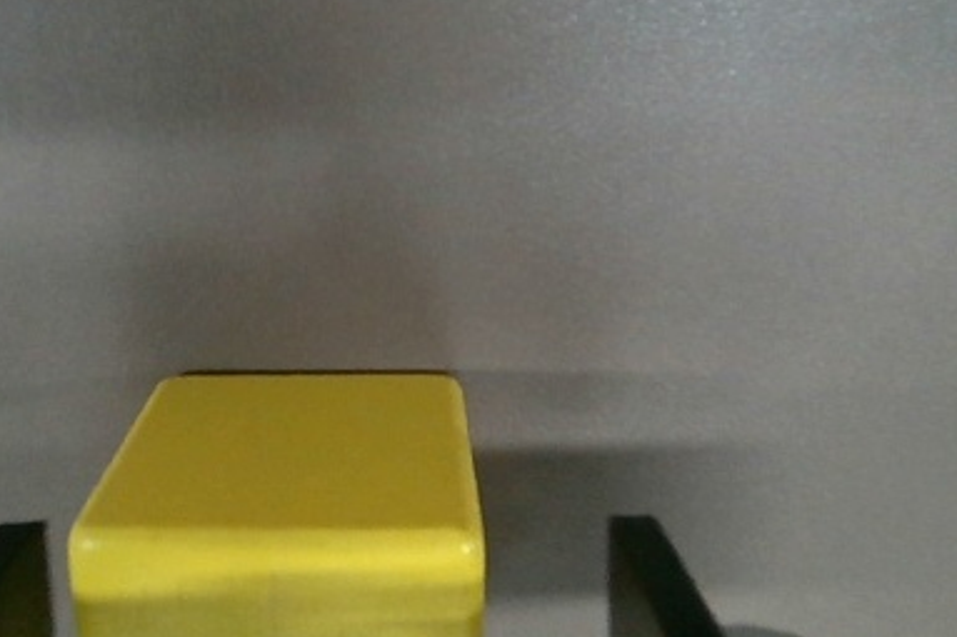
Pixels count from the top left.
(1) how far from the block at (x=288, y=510) are the gripper tips right now
Solution: ~4.8 cm.
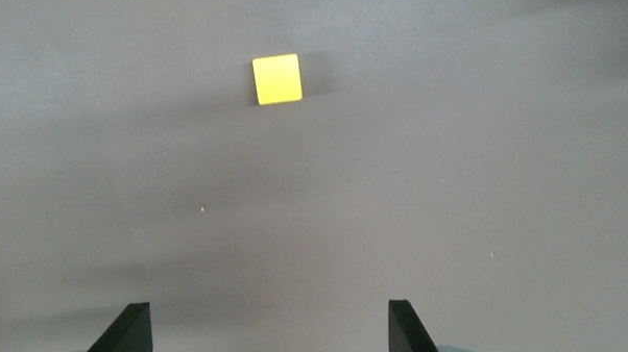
(2) how far from the block at (x=276, y=79) are the gripper tips right now
Solution: ~31.5 cm.
